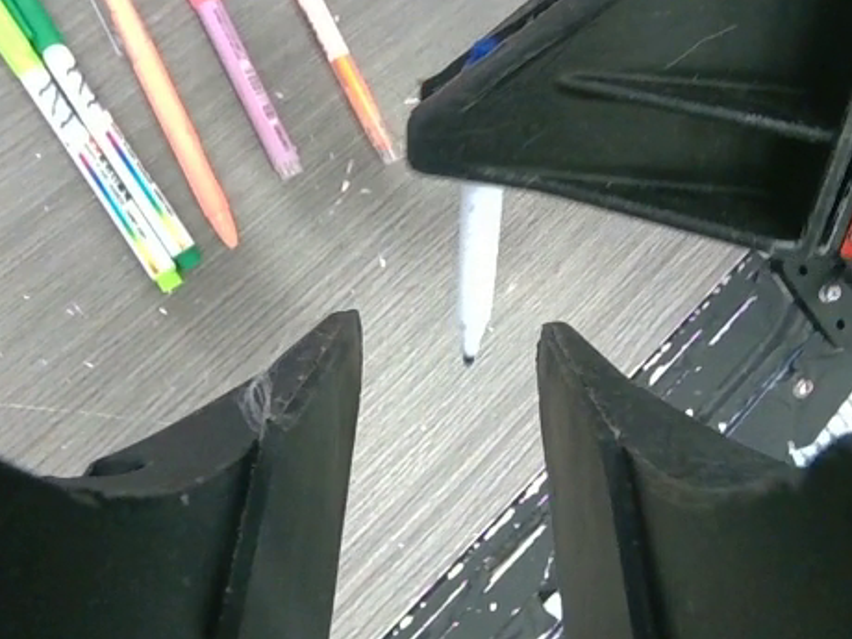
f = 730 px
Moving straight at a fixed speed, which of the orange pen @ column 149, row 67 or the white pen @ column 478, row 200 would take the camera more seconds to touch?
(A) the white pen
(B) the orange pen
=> (B)
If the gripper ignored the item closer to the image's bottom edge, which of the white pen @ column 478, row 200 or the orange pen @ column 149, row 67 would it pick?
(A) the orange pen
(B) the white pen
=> (A)
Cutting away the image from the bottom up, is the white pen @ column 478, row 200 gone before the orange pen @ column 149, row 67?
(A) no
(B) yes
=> (B)
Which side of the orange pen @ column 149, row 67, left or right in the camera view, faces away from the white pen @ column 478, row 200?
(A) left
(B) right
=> (A)
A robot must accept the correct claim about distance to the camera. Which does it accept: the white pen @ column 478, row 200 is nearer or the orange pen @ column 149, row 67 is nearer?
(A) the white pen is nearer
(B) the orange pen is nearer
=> (A)
